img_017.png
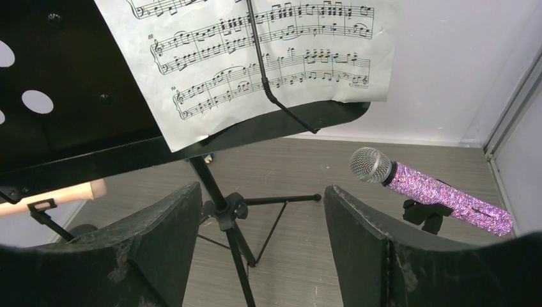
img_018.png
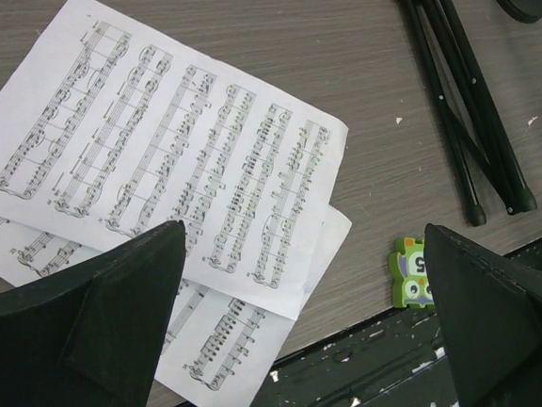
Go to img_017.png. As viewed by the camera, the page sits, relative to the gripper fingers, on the left.
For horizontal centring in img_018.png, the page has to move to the right.
